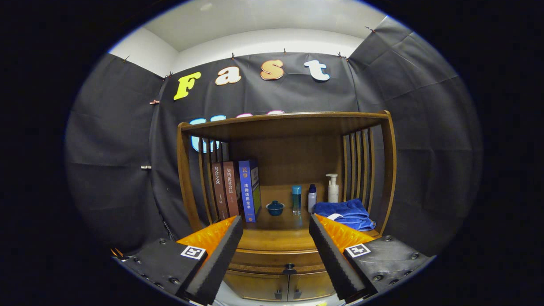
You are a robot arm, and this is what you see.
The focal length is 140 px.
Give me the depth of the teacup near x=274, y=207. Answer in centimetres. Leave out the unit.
53.5
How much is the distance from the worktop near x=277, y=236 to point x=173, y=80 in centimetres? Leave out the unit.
169.6
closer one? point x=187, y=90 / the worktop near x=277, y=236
worktop near x=277, y=236
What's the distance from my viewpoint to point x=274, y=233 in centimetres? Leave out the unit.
39.4
